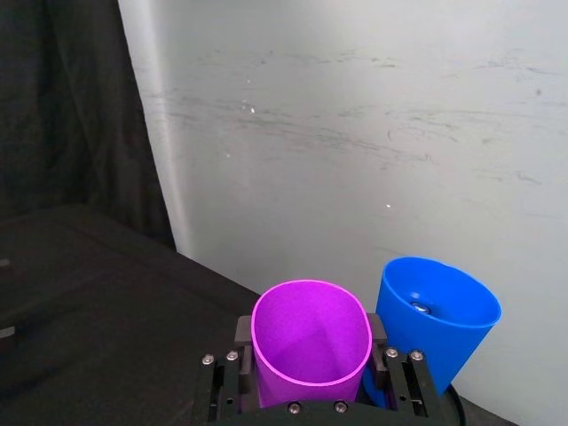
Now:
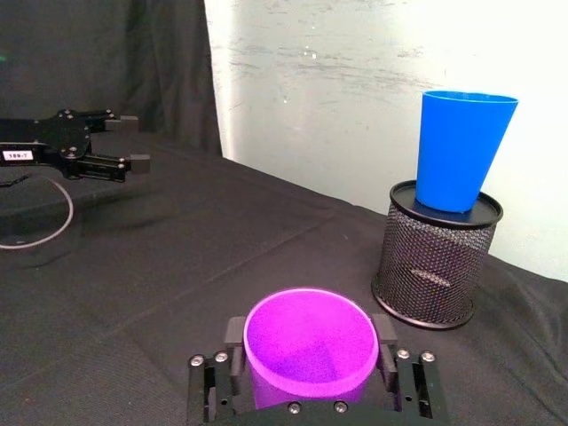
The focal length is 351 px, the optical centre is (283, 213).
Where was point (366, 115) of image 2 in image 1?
[312, 174]
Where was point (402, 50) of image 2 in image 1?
[342, 109]
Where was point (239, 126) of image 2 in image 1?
[184, 178]
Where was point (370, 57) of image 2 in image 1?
[310, 114]
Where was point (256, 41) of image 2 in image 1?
[192, 92]
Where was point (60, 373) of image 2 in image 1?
out of view
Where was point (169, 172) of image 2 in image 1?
[86, 275]
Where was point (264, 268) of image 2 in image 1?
out of view
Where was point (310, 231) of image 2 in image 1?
hidden
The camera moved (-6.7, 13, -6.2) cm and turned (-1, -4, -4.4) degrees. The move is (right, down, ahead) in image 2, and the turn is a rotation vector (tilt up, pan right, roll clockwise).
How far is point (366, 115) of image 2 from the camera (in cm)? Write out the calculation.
Same point in image 1: (312, 174)
Lens distortion: small
Without the rotation = (312, 174) rotated by (1, 4, 4.4) degrees = (340, 171)
Disparity in y = 171 − 115 = 56 px
Pixels from centre = 171 − 213 = -42 px
Depth = (focal length × move down − pixels from centre × move ahead) ÷ disparity = (351 × 13 − (-42) × (-6.2)) ÷ 56 = (4563 − 260.4) ÷ 56 = 4302.6 ÷ 56 = 76.8 cm
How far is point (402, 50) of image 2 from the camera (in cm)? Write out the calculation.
Same point in image 1: (342, 109)
Lens distortion: small
Without the rotation = (342, 109) rotated by (1, 4, 4.4) degrees = (376, 107)
Disparity in y = 107 − 50 = 57 px
Pixels from centre = 107 − 213 = -106 px
Depth = (focal length × move down − pixels from centre × move ahead) ÷ disparity = (351 × 13 − (-106) × (-6.2)) ÷ 57 = (4563 − 657.2) ÷ 57 = 3905.8 ÷ 57 = 68.5 cm
